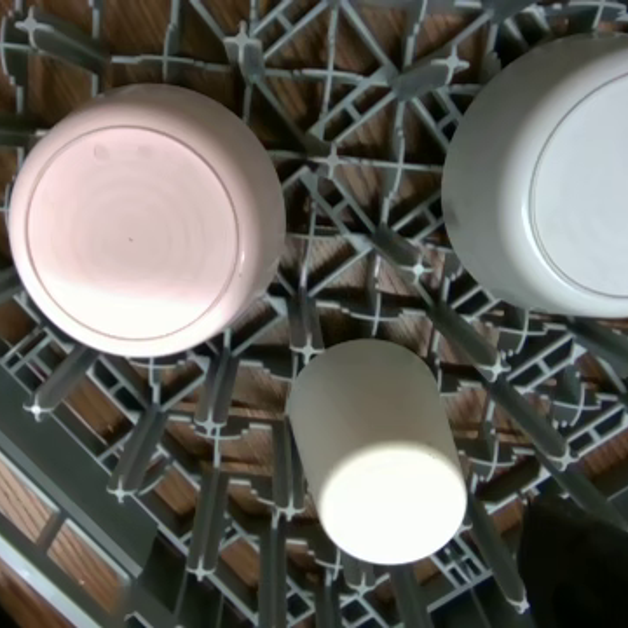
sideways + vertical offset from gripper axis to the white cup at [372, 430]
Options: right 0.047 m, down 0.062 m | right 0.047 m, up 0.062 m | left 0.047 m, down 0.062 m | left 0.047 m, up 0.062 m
right 0.047 m, down 0.062 m
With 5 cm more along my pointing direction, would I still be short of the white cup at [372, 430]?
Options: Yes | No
Yes
